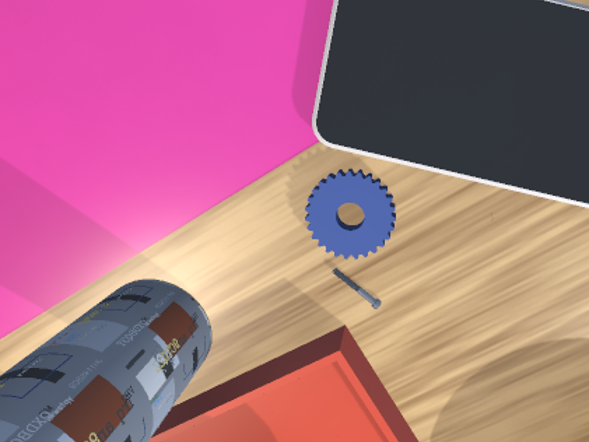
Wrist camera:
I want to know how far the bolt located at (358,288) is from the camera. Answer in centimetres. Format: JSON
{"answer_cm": 20.7}
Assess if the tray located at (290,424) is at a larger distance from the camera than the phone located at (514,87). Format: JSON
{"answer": true}
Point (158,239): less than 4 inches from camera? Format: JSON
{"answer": false}
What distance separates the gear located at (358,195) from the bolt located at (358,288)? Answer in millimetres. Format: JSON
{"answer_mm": 45}
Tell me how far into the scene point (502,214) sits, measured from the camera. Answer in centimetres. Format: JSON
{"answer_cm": 18.6}
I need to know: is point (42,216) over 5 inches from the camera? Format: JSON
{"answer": true}
